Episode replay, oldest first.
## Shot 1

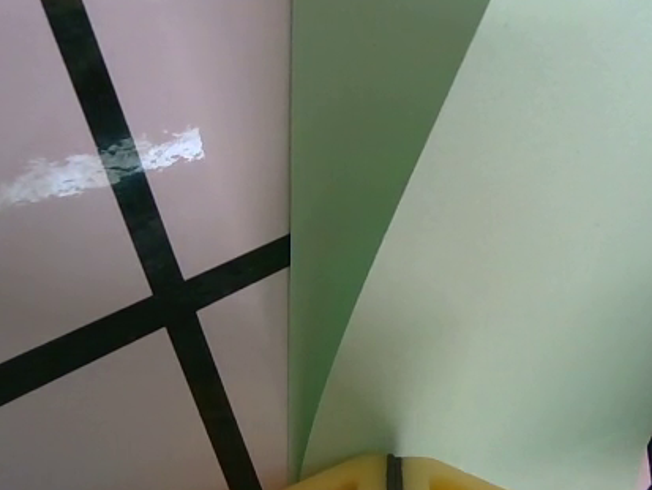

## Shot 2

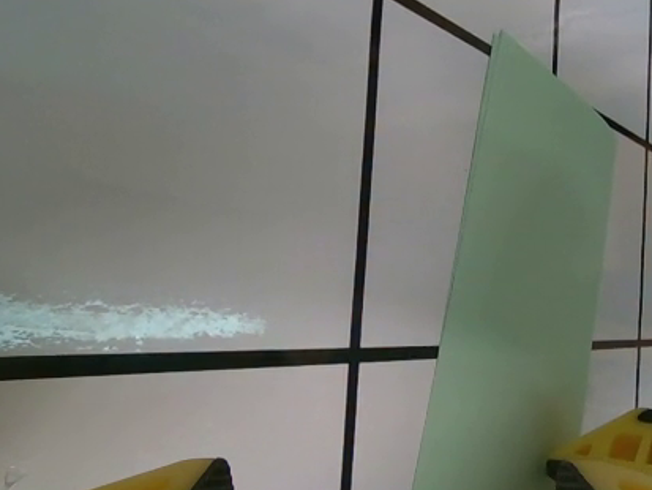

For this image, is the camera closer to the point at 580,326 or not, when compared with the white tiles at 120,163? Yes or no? no
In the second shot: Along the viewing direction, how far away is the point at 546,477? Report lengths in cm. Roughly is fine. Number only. 23
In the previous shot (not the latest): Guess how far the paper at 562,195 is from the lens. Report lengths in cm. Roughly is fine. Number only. 12
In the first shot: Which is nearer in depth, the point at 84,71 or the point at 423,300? point at 84,71
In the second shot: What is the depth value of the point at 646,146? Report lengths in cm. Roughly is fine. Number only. 30
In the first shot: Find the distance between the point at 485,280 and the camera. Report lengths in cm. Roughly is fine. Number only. 11
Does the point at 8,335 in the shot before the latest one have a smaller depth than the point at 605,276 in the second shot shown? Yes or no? yes
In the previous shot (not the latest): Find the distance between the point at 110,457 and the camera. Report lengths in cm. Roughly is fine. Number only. 7
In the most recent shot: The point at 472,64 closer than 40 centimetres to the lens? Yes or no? yes
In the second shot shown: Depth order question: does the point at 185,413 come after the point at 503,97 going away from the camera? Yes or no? no
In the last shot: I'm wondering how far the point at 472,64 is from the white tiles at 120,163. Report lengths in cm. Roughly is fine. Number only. 12
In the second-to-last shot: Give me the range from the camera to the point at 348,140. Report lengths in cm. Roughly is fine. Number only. 9
